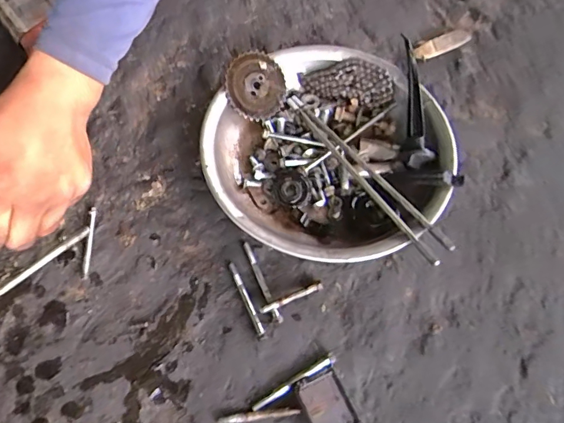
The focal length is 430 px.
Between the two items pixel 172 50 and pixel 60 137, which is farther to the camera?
pixel 172 50

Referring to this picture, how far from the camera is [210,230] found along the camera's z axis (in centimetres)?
37.3

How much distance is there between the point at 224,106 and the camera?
15.44 inches

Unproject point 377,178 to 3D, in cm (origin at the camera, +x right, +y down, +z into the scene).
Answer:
(7.6, -2.8, 37.3)

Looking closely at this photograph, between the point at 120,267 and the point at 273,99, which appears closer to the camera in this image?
the point at 120,267

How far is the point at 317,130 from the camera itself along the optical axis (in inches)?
15.91

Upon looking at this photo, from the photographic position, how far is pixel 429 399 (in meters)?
0.339

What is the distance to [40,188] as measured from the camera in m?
0.279

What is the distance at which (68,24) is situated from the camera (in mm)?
286

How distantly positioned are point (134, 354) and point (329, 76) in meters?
0.301

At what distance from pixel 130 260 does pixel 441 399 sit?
0.847ft

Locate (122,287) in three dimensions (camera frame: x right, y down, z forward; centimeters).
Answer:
(-13.3, 6.2, 34.5)

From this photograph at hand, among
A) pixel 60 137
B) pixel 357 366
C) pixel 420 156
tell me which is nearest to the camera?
pixel 60 137

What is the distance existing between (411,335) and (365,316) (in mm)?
36

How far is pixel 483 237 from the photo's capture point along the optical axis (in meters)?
0.395

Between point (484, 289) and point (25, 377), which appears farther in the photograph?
point (484, 289)

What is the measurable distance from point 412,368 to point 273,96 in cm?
25.8

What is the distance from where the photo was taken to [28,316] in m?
0.328

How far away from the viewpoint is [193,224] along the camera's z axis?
0.375 meters

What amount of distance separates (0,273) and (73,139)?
0.449 feet

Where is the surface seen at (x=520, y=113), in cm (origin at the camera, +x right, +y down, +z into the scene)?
(22.1, -9.4, 44.1)

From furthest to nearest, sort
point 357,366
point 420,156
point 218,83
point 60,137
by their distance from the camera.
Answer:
point 218,83 → point 420,156 → point 357,366 → point 60,137

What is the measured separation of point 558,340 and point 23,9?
0.540m
